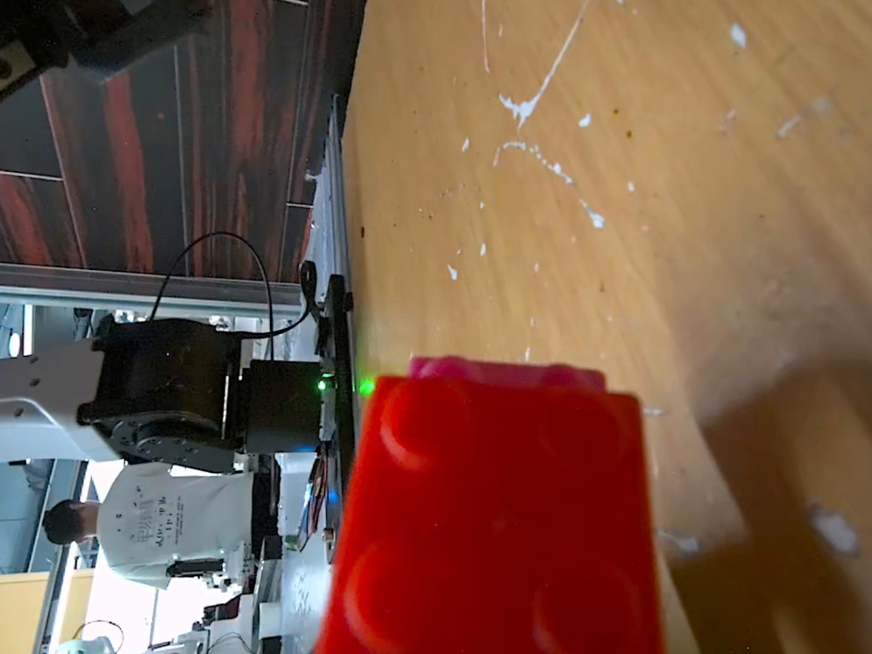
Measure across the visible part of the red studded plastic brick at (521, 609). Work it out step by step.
True span ≈ 3.4 cm
Endpoints: (329, 609), (657, 609)
Span in the image = 657 − 329 = 328 px
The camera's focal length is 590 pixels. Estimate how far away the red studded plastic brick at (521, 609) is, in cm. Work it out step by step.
Distance from the camera = focal length × true span / span in the image = 590 × 3.4 / 328 = 6.1 cm
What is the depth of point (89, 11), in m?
0.167
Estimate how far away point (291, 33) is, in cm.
55.3
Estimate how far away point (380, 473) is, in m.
0.069
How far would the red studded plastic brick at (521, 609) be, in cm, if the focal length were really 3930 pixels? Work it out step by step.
Distance from the camera = focal length × true span / span in the image = 3930 × 3.4 / 328 = 40.7 cm
